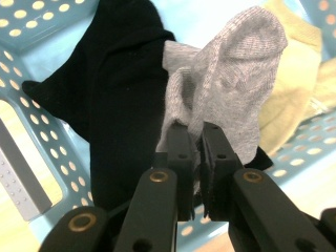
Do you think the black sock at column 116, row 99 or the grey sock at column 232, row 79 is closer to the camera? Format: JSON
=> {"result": "grey sock"}
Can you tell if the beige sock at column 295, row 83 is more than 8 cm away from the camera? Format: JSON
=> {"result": true}
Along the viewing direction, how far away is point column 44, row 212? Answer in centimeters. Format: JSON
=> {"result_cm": 13.6}
